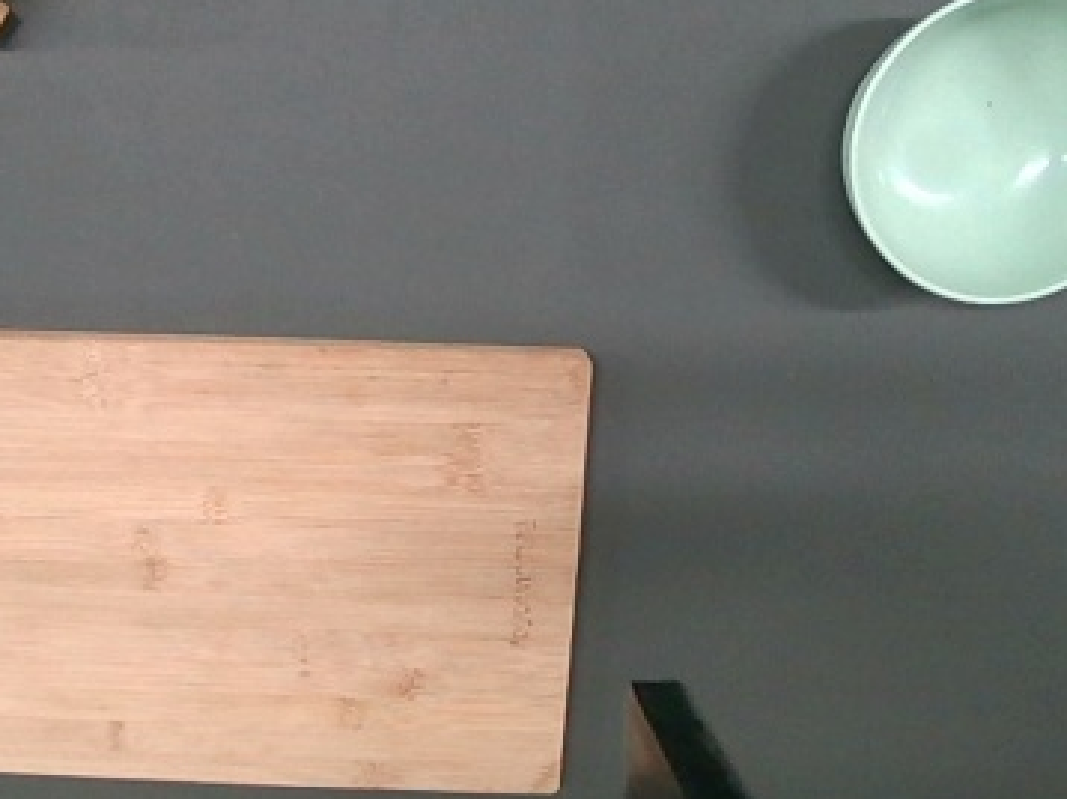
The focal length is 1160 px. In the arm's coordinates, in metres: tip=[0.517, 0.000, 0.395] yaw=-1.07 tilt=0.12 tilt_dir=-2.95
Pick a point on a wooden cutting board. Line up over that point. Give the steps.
Wooden cutting board: at (233, 561)
Where the gripper would land: (375, 286)
Offset right in the image ≈ -0.073 m
Offset up in the image ≈ -0.138 m
Image right, in the arm's axes = (cos(yaw), sin(yaw)) = (cos(-1.07), sin(-1.07)) = (0.480, -0.877)
Image up, in the arm's axes = (-sin(yaw), cos(yaw)) = (0.877, 0.480)
Move = offset right × image right + offset up × image up = -0.073 × (0.480, -0.877) + (-0.138) × (0.877, 0.480) = (-0.156, -0.002) m
Goal = tip + move = (0.517, 0.000) + (-0.156, -0.002) = (0.361, -0.002) m
Distance to move = √((-0.156)² + (-0.002)²) = 0.156 m
Lined up already (within 0.02 m)? 0.156 ≥ 0.02, so no
